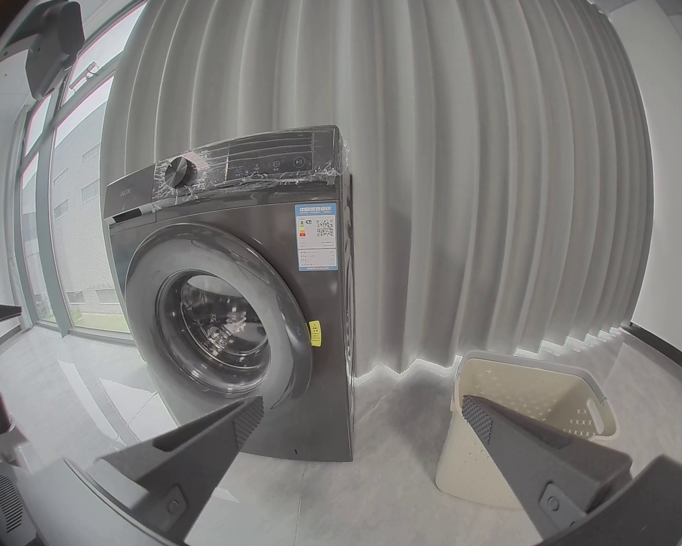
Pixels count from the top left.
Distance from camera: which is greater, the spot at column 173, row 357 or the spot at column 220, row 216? the spot at column 173, row 357
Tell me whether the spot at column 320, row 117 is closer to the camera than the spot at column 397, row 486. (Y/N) N
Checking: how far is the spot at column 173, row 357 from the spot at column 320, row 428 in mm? around 410 mm
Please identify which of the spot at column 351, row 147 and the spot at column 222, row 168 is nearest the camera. the spot at column 222, row 168
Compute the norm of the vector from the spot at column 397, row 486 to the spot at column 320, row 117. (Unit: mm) around 1218 mm
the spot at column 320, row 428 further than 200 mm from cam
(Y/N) Y
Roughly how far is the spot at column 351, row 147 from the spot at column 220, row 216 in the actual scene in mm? around 532 mm
